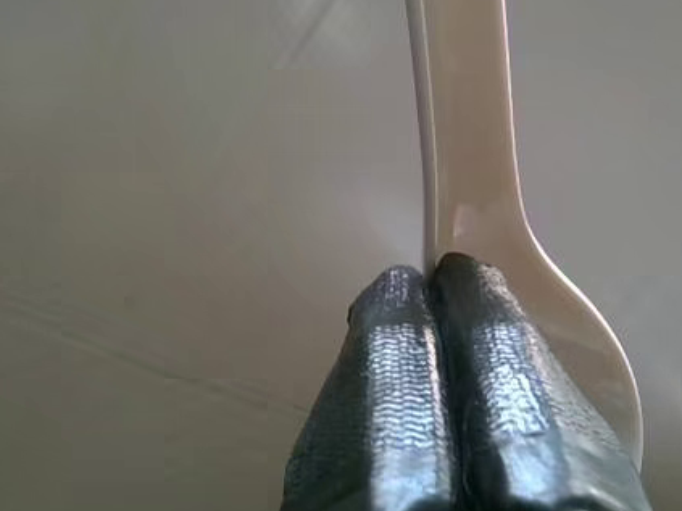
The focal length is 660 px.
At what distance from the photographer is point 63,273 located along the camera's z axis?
25.6cm

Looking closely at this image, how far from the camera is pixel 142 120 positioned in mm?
230

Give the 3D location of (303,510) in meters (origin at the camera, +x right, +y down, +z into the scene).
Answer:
(-0.003, 0.024, 0.062)

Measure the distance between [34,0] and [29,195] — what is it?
69mm

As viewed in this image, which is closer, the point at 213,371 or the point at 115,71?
the point at 115,71

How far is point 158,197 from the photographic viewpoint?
0.809 ft

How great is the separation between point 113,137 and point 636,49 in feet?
0.656

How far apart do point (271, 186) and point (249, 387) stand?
4.02 inches

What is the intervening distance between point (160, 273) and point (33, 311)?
0.169 ft

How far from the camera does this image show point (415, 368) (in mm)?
67

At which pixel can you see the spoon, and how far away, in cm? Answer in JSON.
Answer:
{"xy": [476, 137], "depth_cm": 11.0}

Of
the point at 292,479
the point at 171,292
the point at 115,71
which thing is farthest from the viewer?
the point at 171,292

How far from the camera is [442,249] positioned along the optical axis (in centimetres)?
11.5

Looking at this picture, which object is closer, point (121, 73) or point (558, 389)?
point (558, 389)

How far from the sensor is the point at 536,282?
118 millimetres

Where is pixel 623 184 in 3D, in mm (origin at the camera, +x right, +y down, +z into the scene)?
(125, -31, 282)

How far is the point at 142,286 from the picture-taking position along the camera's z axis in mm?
266

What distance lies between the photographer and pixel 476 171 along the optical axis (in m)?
0.112
